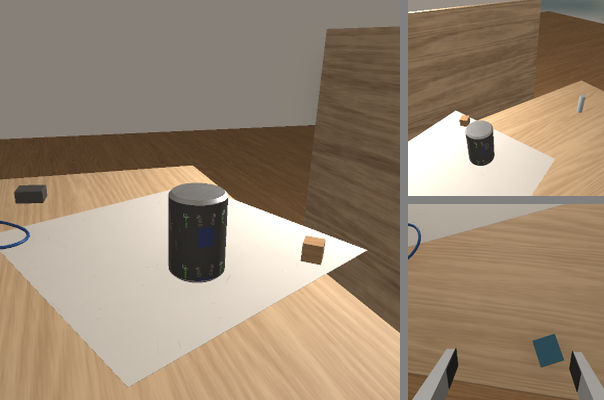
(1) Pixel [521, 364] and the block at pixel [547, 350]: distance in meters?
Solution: 0.063 m
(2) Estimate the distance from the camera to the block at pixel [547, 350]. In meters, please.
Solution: 0.303 m
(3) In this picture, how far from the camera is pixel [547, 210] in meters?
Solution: 0.418 m
